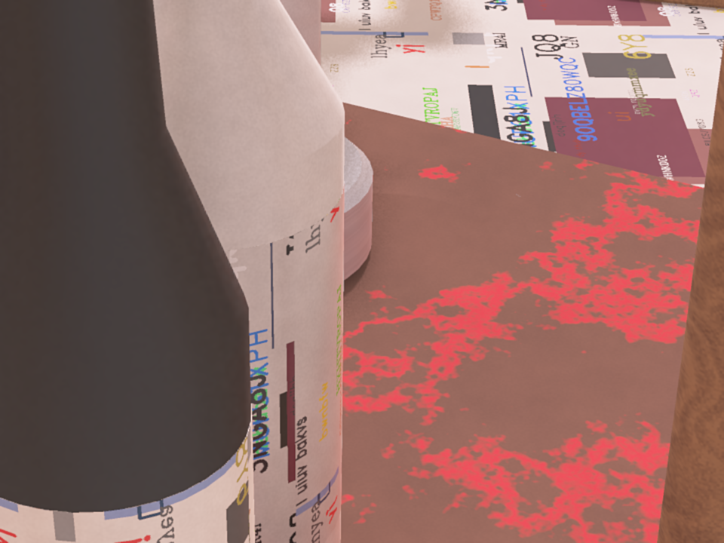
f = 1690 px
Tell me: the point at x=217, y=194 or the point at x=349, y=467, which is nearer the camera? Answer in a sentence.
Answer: Of the point at x=217, y=194 and the point at x=349, y=467, the lower depth value goes to the point at x=217, y=194.
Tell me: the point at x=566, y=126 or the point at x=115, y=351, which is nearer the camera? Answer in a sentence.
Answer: Of the point at x=566, y=126 and the point at x=115, y=351, the lower depth value goes to the point at x=115, y=351.
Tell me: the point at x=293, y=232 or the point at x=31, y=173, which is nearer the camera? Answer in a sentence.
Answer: Of the point at x=293, y=232 and the point at x=31, y=173, the lower depth value goes to the point at x=31, y=173.
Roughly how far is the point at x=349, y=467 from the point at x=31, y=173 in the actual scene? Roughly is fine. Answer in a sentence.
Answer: The distance of the point at x=349, y=467 from the point at x=31, y=173 is about 24 centimetres.
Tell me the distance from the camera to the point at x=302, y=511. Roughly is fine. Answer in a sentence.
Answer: The distance from the camera to the point at x=302, y=511 is 44 centimetres.
